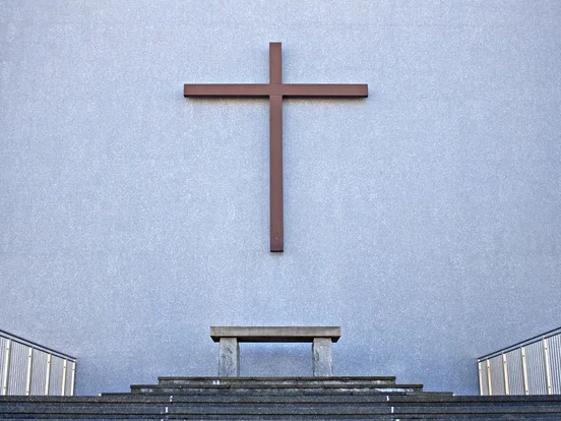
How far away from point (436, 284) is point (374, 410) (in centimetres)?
380

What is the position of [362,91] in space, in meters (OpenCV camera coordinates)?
(0.81, -1.18, 10.00)

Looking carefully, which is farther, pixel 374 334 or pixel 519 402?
pixel 374 334

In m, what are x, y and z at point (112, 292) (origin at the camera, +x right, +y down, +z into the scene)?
(-1.60, 0.78, 9.58)

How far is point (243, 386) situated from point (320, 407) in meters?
1.00

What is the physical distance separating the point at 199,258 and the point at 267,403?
363cm

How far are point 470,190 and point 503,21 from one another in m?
1.88

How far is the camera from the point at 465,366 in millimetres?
9452

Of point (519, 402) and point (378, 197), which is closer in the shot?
point (519, 402)

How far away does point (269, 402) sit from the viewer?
20.3 feet

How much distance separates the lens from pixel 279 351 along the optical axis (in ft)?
31.0

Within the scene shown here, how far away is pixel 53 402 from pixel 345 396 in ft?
5.98

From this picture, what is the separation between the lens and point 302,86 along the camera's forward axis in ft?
32.9

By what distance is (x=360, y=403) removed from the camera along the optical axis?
626 centimetres

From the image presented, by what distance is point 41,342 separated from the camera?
9.44 meters

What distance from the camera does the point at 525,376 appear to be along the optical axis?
8078 millimetres

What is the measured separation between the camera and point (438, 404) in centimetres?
617

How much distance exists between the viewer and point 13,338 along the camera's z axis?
8.65 meters

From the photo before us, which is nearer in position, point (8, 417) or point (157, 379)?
point (8, 417)

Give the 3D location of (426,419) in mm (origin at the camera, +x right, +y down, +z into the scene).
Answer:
(845, 1211, 5863)

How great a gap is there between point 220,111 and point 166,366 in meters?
2.59
